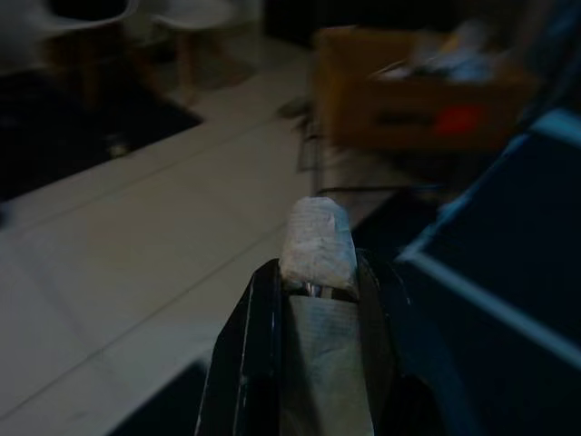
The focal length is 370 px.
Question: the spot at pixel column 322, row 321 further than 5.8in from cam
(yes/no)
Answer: no

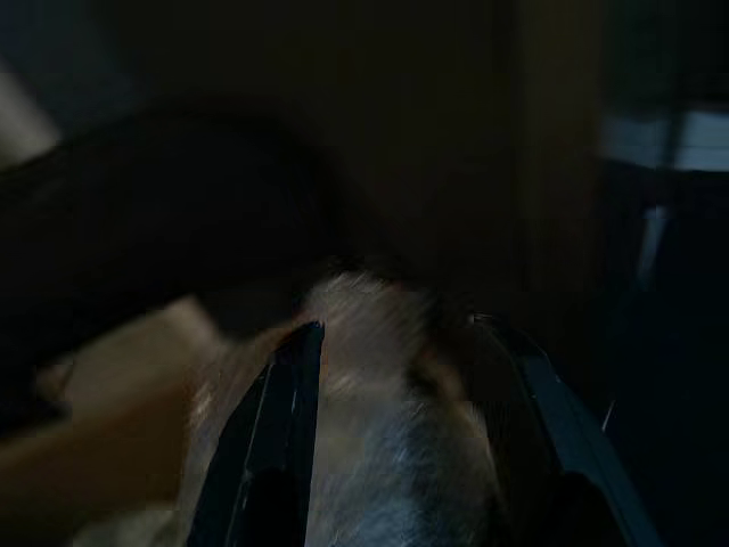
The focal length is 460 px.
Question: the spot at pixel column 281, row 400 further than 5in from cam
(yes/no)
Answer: no

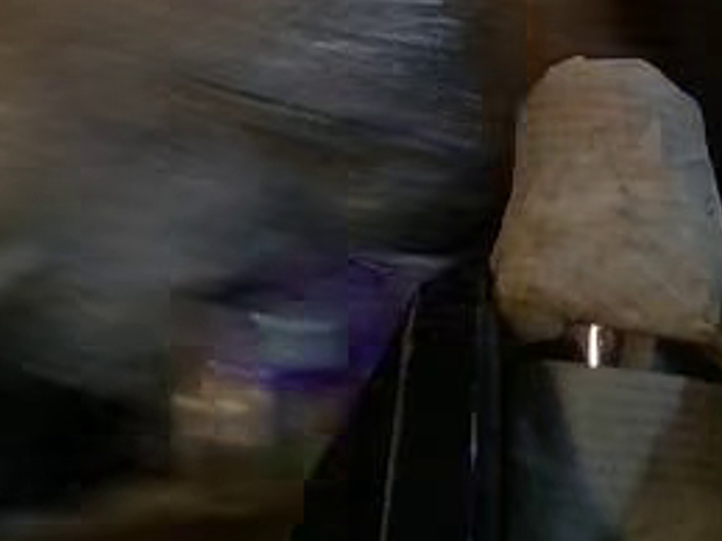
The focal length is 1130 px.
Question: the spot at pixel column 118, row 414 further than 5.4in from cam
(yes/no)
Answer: yes

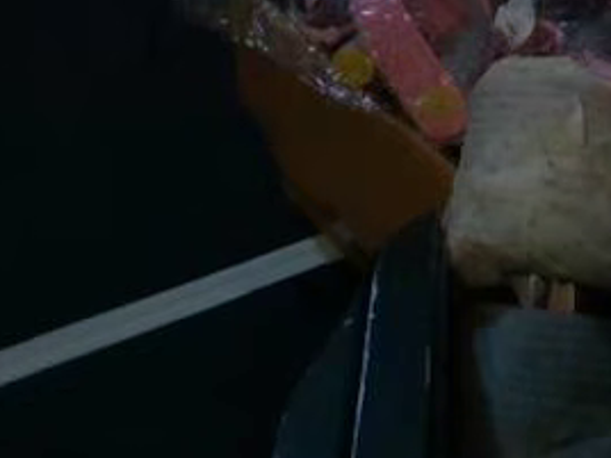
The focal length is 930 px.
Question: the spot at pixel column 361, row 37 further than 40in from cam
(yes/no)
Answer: no

